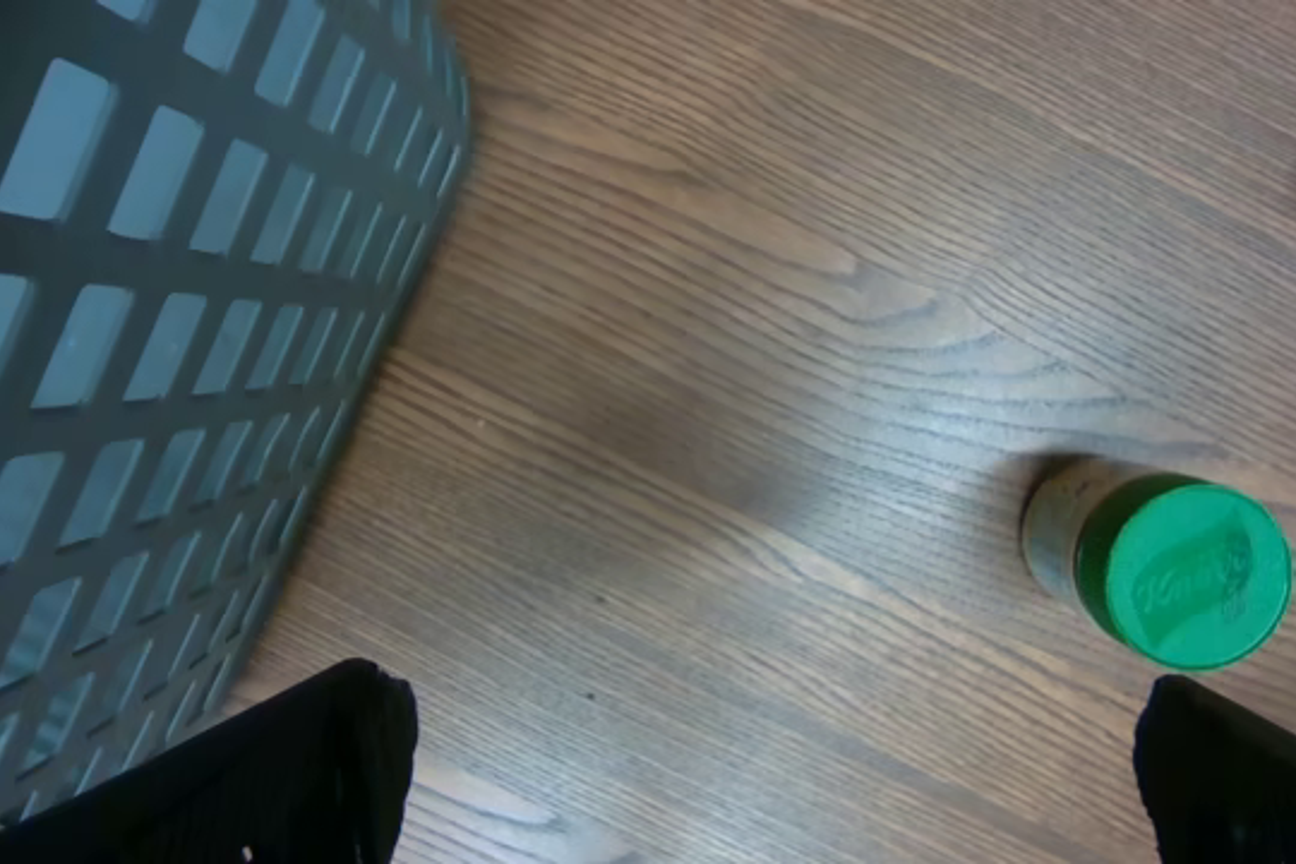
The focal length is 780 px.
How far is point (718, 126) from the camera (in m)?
0.33
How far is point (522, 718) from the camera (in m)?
0.35
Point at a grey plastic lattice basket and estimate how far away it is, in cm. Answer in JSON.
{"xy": [231, 133], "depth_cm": 16.6}
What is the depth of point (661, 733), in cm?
35.1
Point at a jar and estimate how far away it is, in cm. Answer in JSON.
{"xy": [1155, 548], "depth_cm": 26.2}
